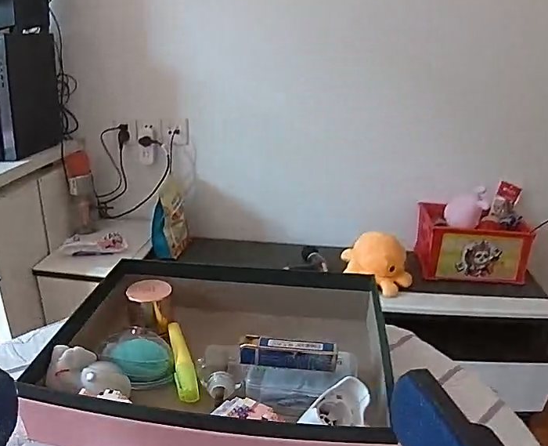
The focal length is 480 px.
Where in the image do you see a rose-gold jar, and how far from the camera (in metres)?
(151,304), 0.454 metres

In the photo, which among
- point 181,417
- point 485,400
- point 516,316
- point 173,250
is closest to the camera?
point 181,417

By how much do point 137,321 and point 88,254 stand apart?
3.154 ft

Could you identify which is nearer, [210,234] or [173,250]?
[173,250]

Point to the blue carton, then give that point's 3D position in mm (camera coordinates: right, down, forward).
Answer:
(289, 354), at (14, 107, 384)

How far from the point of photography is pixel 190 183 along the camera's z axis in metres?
1.553

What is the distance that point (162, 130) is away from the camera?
1508mm

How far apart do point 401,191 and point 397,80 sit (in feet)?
1.137

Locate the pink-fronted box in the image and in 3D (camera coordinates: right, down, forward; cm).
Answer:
(210, 444), at (-4.0, 15.2, 30.6)

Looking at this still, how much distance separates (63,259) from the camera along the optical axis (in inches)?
52.10

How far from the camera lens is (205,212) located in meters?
1.581

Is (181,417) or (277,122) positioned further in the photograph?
(277,122)

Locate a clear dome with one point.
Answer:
(141, 354)

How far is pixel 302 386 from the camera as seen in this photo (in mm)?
376

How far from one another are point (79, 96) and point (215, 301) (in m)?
1.235

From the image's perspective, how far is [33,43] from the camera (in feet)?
4.089

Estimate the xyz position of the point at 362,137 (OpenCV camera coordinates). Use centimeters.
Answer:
(27.7, -26.1, 145.8)

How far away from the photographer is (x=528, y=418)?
1.304 meters

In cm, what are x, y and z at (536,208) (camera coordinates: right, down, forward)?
(89.7, -5.7, 146.5)

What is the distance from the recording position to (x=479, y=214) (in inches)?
52.24

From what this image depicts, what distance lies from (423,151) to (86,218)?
109.9 cm
